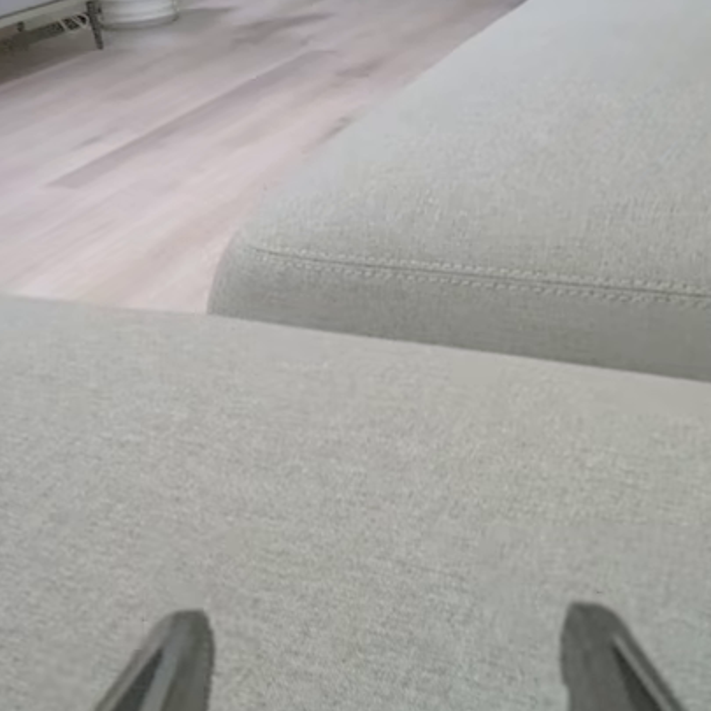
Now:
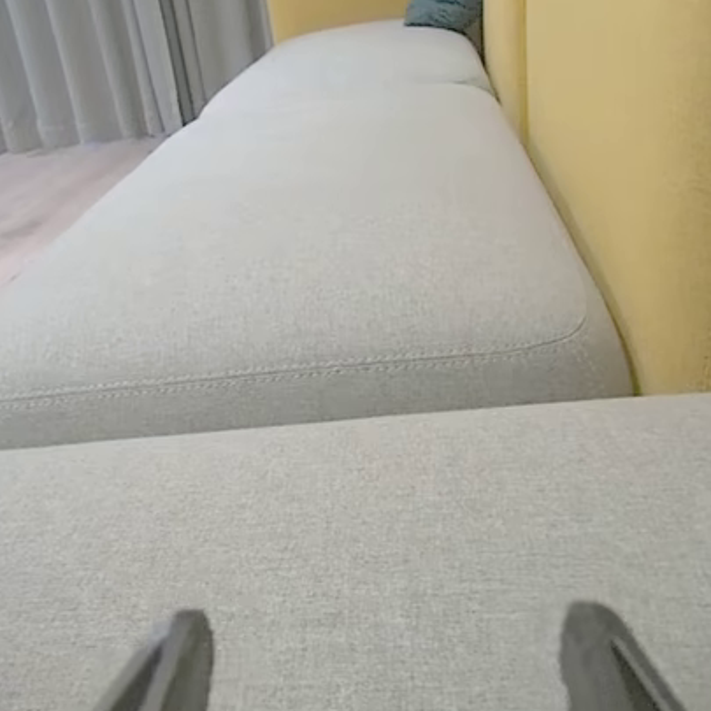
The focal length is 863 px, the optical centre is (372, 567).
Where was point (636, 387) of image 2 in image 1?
out of view
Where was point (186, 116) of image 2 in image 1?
out of view
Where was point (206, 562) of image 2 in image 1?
[675, 645]
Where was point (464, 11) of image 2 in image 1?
out of view
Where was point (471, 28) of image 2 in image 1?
out of view
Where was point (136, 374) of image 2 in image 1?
[508, 261]
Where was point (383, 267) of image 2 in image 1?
out of view
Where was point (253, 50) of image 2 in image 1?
out of view
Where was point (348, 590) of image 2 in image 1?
out of view
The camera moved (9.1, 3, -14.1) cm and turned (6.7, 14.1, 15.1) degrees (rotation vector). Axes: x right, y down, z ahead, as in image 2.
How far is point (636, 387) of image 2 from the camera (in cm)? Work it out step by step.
Same point in image 1: out of view, so can't triangulate
Depth ≈ 66.0 cm
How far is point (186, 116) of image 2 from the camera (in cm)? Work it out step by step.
Same point in image 1: out of view, so can't triangulate
Depth ≈ 349.1 cm
